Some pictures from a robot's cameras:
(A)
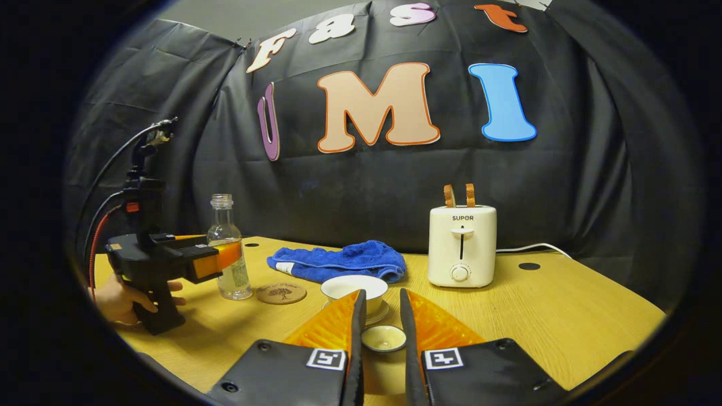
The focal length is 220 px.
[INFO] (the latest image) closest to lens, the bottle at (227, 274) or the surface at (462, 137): the bottle at (227, 274)
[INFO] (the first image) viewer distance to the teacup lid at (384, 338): 10.1 centimetres
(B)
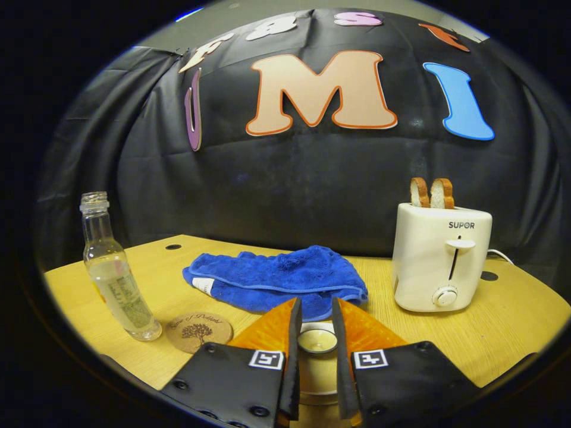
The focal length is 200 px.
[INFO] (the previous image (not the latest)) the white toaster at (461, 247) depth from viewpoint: 33.2 centimetres
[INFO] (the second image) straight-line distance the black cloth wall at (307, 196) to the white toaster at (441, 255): 34.3 centimetres
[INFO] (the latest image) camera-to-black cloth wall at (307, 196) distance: 46.2 centimetres
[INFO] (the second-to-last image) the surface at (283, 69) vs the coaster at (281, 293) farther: the surface at (283, 69)
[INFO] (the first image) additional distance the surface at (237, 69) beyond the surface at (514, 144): 40.4 centimetres
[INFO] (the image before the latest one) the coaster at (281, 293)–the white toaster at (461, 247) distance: 33.9 centimetres
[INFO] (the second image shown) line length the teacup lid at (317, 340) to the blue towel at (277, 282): 18.5 centimetres
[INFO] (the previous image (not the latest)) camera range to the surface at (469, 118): 49.7 centimetres
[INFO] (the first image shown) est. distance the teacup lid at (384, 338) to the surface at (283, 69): 106.4 centimetres
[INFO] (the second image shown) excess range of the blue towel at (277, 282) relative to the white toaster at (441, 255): 11.3 centimetres
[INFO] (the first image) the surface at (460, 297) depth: 31.0 centimetres
